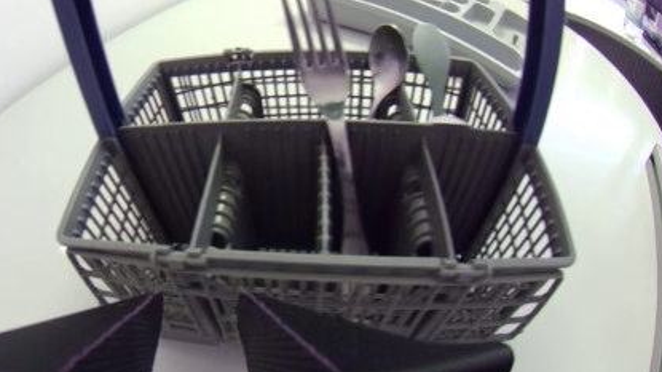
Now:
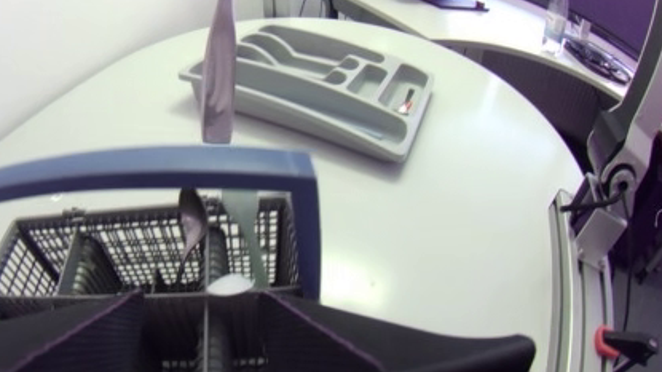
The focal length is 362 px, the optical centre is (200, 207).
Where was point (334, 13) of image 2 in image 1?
out of view
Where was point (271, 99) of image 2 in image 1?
[396, 13]
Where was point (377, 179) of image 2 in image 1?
hidden
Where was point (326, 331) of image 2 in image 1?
on the gripper
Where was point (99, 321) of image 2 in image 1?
on the gripper
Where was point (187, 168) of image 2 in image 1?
out of view
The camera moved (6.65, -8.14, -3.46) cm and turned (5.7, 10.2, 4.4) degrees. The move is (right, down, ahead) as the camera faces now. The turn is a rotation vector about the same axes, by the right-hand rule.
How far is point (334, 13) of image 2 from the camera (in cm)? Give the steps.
Same point in image 1: out of view, so can't triangulate
Depth ≈ 127.2 cm
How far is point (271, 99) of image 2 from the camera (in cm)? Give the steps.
Same point in image 1: (396, 13)
Lens distortion: too large to triangulate
Depth ≈ 46.0 cm
